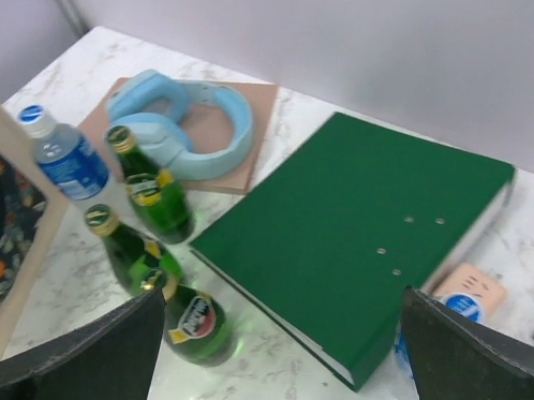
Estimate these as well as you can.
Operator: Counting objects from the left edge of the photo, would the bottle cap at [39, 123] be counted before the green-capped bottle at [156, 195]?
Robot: Yes
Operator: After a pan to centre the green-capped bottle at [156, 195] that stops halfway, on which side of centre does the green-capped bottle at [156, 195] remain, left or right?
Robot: Left
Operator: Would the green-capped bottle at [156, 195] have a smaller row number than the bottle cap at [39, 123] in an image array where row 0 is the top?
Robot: No
